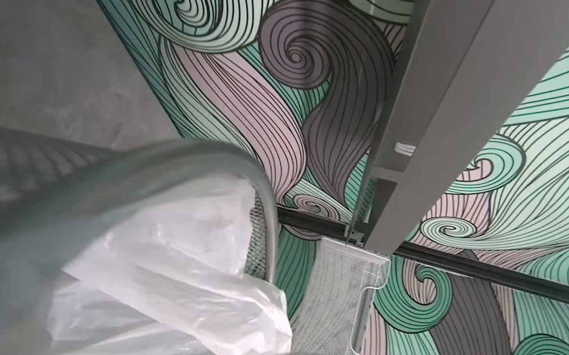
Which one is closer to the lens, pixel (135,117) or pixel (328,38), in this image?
pixel (328,38)

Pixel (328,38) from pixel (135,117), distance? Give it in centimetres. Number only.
29

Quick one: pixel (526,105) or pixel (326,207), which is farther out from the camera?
pixel (326,207)

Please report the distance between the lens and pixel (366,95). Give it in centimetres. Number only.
42

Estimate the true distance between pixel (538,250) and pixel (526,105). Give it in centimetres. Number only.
39

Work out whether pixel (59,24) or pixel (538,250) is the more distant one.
pixel (538,250)

